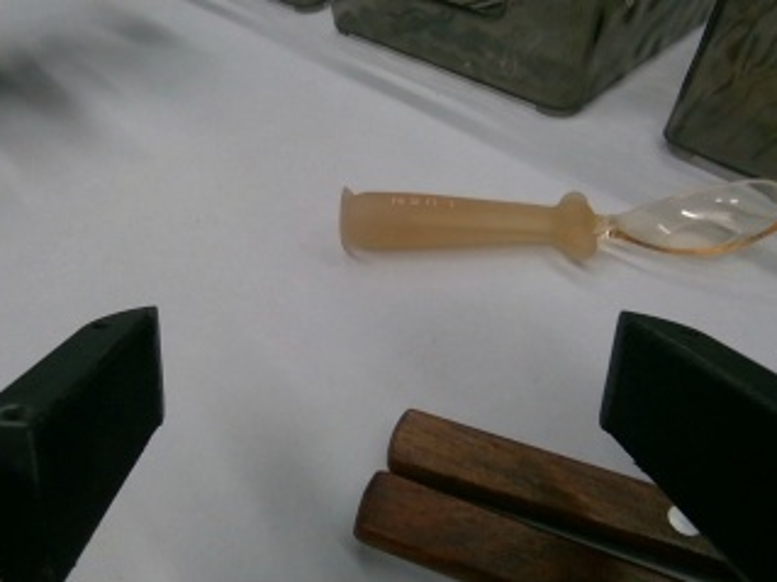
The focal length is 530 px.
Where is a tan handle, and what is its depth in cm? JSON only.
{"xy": [388, 220], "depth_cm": 16.9}
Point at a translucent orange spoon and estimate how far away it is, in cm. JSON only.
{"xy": [707, 222], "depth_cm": 16.3}
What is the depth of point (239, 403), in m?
0.149
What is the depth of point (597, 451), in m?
0.125
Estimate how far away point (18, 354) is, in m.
0.173
